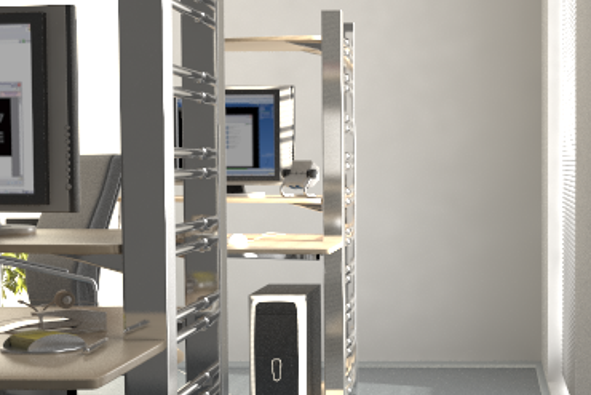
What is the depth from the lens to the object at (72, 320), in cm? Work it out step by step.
Edges: (39, 321), (107, 321)
Real size parallel to the image plane ~ 11.6 cm
Size in pixels = 107 - 39 = 68 px
Focal length ~ 1420 px
Depth = focal length * real size / size in pixels = 1420 * 11.6 / 68 = 242.2 cm
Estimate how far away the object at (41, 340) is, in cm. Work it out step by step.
Edges: (3, 343), (89, 347)
Real size parallel to the image plane ~ 13.6 cm
Size in pixels = sqrt((89 - 3)**2 + (347 - 343)**2) = 86 px
Depth = focal length * real size / size in pixels = 1420 * 13.6 / 86 = 224.6 cm
